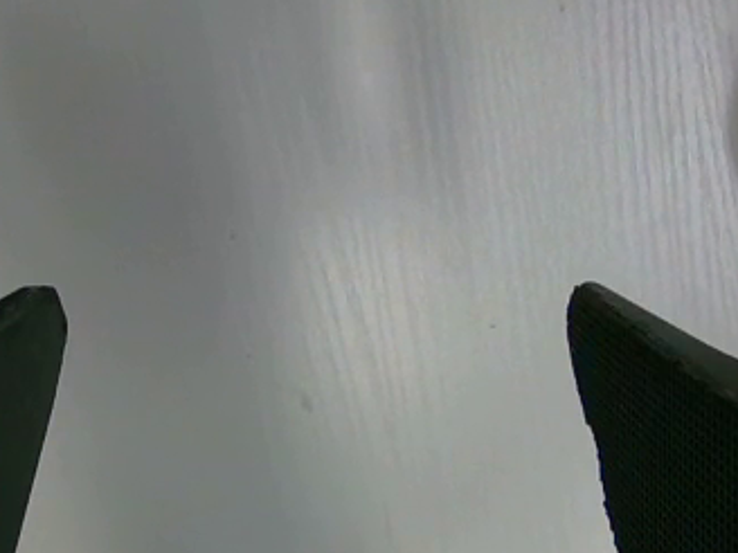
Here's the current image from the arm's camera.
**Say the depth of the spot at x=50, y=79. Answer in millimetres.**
241

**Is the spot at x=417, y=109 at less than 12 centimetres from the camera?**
no

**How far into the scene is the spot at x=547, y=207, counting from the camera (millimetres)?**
269

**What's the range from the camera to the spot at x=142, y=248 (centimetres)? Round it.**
26

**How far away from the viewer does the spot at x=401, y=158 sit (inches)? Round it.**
10

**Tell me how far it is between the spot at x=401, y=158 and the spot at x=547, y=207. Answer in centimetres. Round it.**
5

